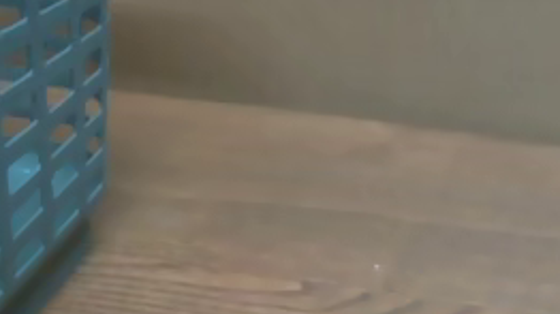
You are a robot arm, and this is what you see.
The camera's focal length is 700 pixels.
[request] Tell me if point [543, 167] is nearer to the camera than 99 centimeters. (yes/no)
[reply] yes
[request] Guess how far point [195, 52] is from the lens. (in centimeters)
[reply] 66.4
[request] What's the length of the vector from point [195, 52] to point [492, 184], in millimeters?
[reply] 302
